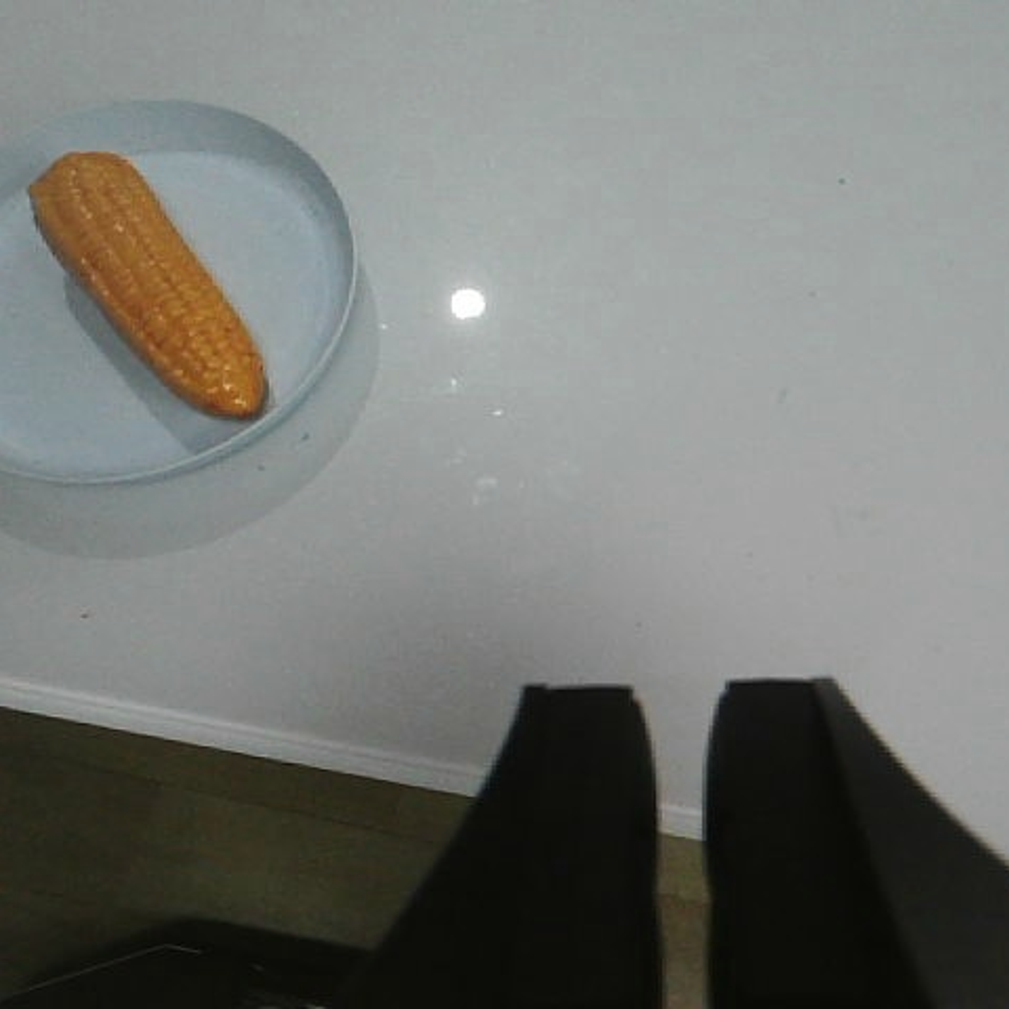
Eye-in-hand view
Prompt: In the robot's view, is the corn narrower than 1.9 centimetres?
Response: no

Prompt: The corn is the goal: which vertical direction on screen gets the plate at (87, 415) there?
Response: up

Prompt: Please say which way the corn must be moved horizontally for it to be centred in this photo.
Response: right

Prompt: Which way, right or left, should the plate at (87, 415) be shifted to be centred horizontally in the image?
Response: right

